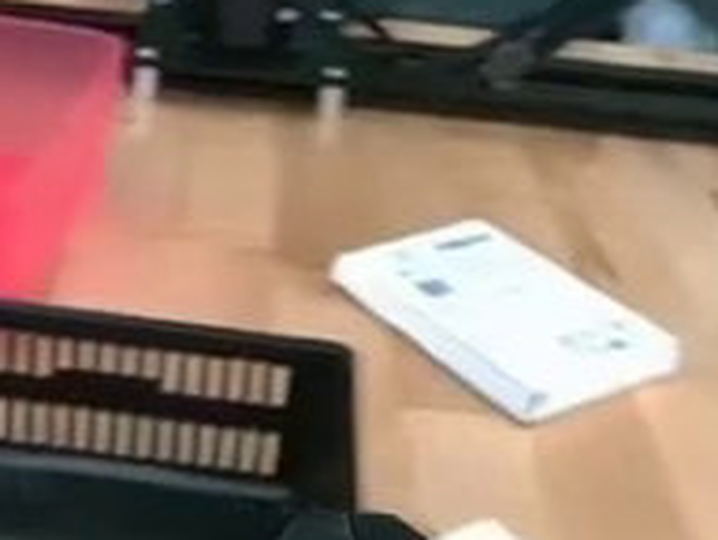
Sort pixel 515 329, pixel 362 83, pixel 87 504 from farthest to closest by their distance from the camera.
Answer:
pixel 362 83
pixel 515 329
pixel 87 504

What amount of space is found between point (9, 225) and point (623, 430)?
0.788ft

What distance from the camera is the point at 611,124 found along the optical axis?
2.443 ft

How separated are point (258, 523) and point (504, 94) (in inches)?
16.44

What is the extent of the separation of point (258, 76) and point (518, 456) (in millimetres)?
341

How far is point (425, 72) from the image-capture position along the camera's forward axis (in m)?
0.732

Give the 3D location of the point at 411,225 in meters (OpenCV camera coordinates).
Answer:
(0.023, -0.021, 0.594)

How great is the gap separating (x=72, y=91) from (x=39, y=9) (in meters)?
0.229

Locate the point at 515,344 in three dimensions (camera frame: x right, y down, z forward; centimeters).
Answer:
(5.9, 3.0, 47.7)

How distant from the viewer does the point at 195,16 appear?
70.5 cm

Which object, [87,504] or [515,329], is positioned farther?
[515,329]

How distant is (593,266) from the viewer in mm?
586

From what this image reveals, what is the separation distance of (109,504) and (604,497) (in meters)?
0.171

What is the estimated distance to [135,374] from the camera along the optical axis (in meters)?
0.379

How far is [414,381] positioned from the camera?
0.471 metres

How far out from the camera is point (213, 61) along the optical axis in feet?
2.302

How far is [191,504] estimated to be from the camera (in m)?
0.380

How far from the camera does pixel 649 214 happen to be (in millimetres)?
651

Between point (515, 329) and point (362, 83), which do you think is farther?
point (362, 83)

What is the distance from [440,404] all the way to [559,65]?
1.247 ft

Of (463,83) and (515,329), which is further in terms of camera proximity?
(463,83)

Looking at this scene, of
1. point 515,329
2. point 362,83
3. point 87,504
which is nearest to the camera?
point 87,504

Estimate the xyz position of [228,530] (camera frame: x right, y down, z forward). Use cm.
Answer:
(-4.1, 8.2, 37.2)
